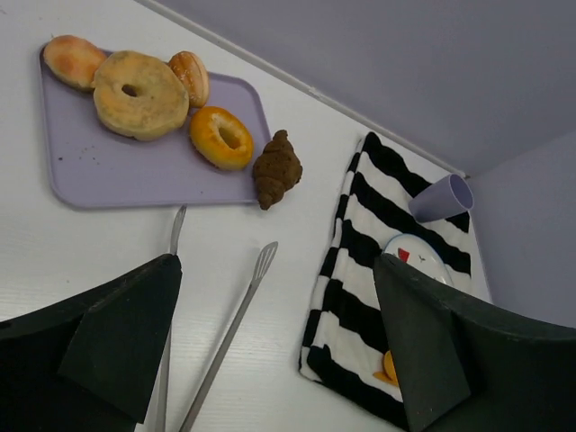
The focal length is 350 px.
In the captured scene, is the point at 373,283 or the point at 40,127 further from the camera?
the point at 373,283

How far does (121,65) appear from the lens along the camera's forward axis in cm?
41.3

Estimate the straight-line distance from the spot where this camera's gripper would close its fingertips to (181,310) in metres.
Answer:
0.288

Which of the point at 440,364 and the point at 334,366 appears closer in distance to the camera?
the point at 440,364

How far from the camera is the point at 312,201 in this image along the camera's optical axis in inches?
22.95

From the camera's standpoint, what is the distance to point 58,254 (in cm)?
35.0

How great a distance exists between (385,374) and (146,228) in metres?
0.392

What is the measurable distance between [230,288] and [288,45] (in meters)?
0.457

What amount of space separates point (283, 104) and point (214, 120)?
193mm

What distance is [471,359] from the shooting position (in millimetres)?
71

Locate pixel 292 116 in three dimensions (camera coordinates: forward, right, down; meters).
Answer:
(0.634, 0.003, -0.188)

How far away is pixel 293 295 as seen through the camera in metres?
0.493

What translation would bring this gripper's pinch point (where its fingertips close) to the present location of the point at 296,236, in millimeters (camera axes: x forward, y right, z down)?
(385, 15, 7)

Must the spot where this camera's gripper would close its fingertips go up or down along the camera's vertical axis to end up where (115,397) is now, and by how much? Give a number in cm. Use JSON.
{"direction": "down", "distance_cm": 3.2}

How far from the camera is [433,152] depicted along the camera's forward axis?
2.962ft

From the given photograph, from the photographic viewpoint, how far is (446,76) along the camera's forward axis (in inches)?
27.20

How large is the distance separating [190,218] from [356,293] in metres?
0.278

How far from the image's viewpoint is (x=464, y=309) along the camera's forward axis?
0.084 m

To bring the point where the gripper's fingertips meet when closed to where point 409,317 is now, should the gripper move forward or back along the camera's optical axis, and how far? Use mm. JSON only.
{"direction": "back", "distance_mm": 41}

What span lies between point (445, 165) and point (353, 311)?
1.911ft

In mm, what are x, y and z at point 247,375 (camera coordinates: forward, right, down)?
(415, -50, 183)

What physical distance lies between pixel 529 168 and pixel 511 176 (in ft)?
0.143

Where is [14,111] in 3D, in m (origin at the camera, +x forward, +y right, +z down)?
(0.376, -0.298, -0.119)

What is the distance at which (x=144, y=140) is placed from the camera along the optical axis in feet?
1.464

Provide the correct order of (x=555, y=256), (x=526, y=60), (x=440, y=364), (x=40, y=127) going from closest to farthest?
1. (x=440, y=364)
2. (x=40, y=127)
3. (x=526, y=60)
4. (x=555, y=256)

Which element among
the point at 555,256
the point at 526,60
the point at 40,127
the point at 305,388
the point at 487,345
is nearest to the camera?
the point at 487,345

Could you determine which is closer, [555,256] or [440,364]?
[440,364]
